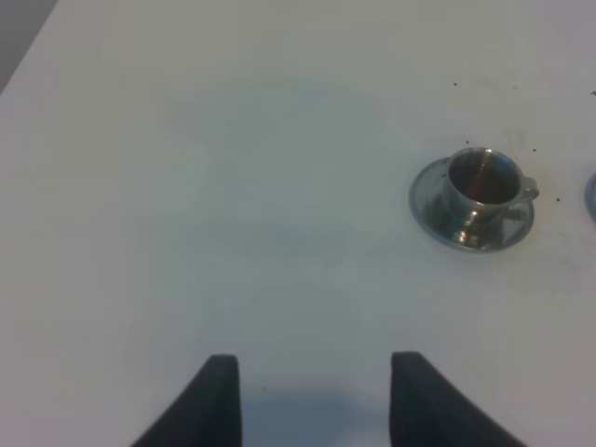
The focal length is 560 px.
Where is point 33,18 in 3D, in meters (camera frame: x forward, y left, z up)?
(0.546, 0.259, 0.200)

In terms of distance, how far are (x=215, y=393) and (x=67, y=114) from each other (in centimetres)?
43.3

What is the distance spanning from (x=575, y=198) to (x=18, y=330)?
0.41 meters

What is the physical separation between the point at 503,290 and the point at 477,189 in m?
0.07

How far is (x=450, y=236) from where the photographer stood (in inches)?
15.97

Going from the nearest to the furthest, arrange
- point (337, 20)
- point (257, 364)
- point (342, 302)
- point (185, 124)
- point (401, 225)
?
1. point (257, 364)
2. point (342, 302)
3. point (401, 225)
4. point (185, 124)
5. point (337, 20)

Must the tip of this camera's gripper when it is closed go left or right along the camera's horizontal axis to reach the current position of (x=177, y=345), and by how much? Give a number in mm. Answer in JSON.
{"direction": "left", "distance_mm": 83}

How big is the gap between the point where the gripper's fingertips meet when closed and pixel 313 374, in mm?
236

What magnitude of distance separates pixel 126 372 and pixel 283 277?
0.385ft

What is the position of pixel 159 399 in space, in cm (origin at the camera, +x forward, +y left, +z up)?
(34.0, 8.6, -10.3)

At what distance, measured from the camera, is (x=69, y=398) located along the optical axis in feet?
1.11

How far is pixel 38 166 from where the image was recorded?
1.451ft

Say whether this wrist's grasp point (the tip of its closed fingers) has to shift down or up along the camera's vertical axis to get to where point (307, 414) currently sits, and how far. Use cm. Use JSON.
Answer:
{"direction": "down", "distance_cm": 8.1}

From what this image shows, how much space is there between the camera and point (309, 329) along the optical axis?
14.56 inches

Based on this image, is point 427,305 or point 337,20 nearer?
point 427,305

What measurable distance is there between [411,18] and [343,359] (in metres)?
0.38

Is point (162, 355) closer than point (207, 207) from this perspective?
Yes

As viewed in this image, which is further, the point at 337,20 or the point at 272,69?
the point at 337,20

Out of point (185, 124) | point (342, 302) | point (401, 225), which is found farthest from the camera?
point (185, 124)

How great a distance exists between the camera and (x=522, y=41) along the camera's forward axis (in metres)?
0.56

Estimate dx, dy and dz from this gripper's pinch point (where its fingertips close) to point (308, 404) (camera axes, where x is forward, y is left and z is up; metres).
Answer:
(0.217, 0.000, -0.077)

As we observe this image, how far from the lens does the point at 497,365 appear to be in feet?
1.18

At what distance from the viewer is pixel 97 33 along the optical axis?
1.772 feet

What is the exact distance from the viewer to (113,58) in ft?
1.71

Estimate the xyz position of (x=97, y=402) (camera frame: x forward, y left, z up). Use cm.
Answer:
(33.7, 12.2, -10.4)

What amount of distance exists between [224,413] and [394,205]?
0.35m

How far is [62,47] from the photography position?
1.725 feet
